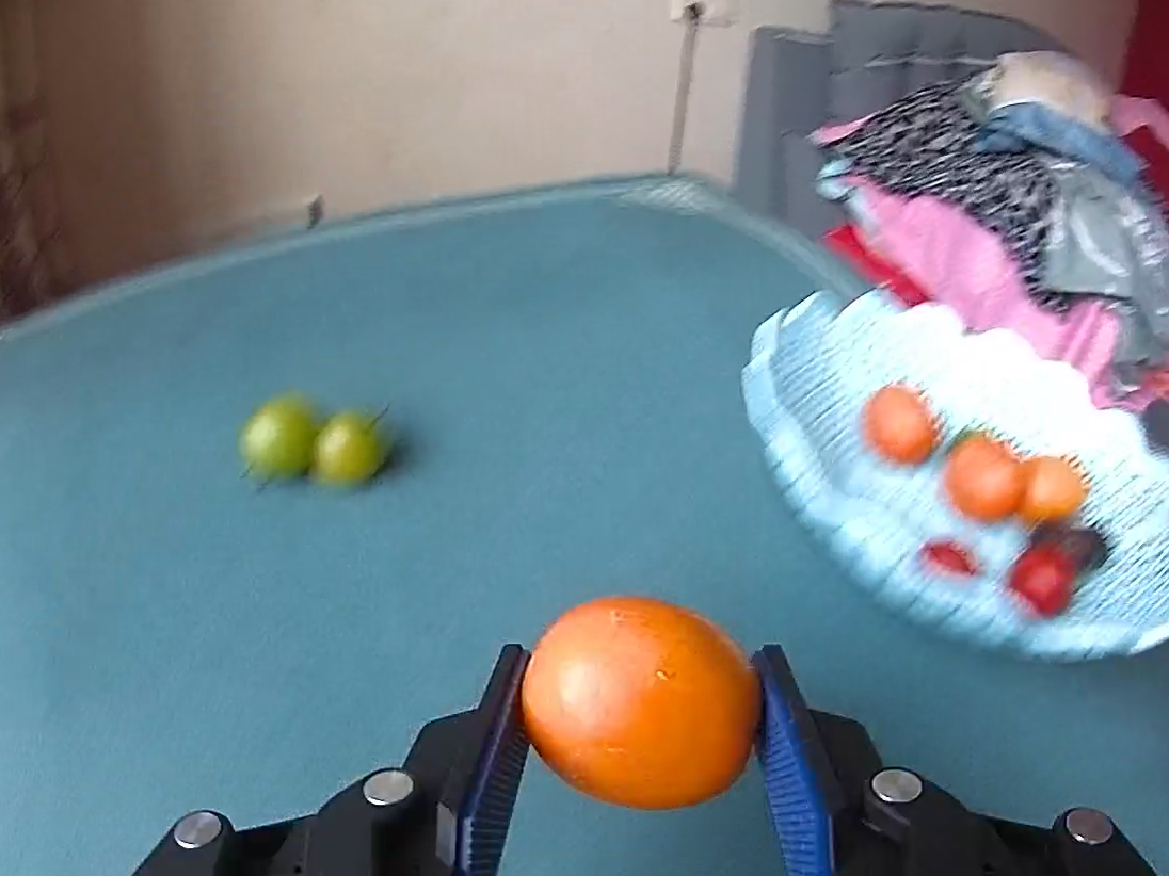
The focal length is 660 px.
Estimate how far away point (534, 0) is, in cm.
114.1
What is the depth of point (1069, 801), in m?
0.177
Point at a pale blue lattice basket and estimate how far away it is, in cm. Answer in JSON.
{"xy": [818, 357], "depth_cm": 29.0}
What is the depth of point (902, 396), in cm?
27.7
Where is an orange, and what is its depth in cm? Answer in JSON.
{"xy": [641, 703], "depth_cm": 9.4}
